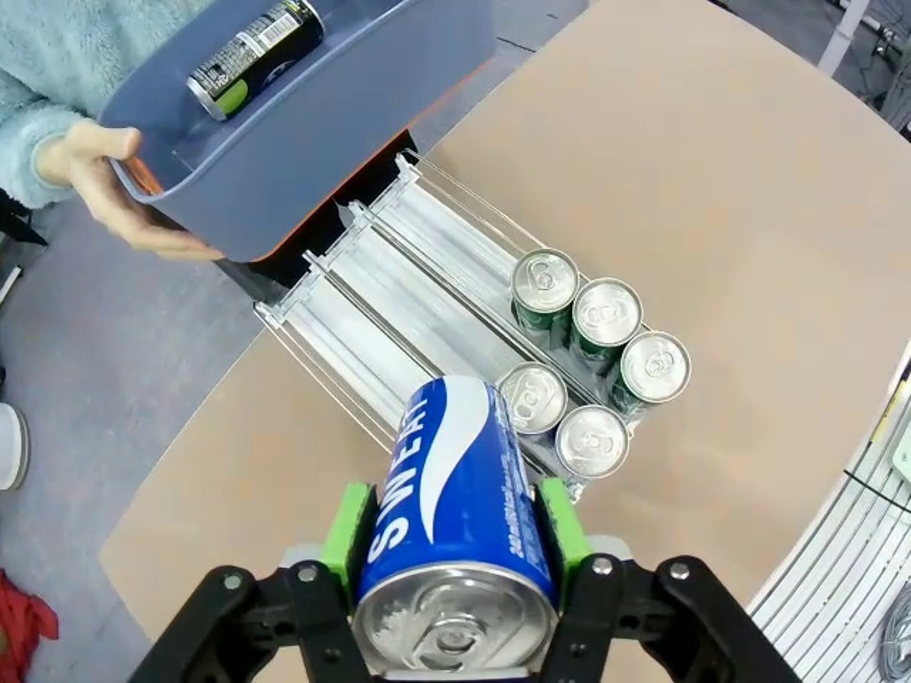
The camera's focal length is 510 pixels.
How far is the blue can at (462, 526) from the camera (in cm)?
13.1
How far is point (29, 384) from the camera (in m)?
1.737
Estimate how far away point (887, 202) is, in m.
0.473
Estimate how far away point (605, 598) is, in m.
0.093
